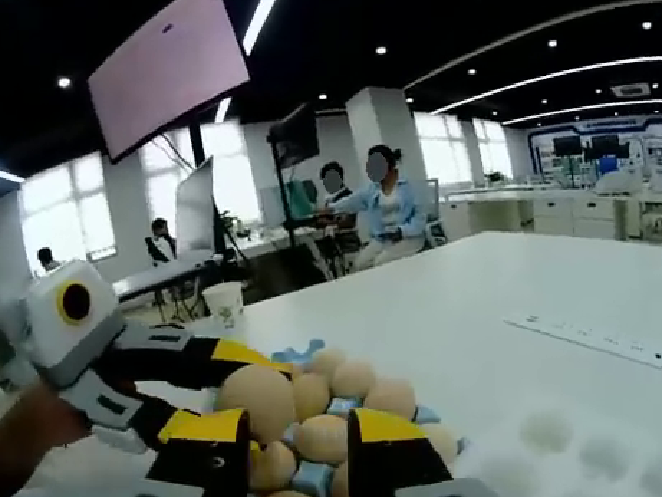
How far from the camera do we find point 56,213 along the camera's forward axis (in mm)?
3345

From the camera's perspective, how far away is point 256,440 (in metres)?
0.117

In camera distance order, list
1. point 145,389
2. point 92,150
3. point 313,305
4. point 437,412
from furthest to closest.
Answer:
point 92,150 → point 313,305 → point 145,389 → point 437,412

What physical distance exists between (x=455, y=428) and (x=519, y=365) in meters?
0.116

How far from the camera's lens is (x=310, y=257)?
2.265m

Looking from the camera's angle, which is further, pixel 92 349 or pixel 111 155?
pixel 111 155

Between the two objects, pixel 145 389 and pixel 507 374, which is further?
pixel 145 389

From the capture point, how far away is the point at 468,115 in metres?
5.727

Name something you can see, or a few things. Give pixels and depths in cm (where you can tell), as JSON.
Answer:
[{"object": "white table", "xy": [509, 289], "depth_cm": 47.3}, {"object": "power strip", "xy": [595, 335]}, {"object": "bluish tray", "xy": [309, 348]}]

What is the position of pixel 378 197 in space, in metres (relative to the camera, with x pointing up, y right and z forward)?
(0.399, 0.374, 2.339)

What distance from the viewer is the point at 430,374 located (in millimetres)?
293

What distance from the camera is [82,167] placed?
3.549 meters

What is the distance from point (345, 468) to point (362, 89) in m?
4.645

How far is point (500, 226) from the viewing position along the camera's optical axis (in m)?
2.940

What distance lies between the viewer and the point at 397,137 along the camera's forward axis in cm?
408.9

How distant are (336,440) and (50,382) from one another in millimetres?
187

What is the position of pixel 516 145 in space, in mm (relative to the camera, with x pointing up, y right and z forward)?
(2456, 4387, 5884)

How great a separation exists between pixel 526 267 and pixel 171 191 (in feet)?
15.529
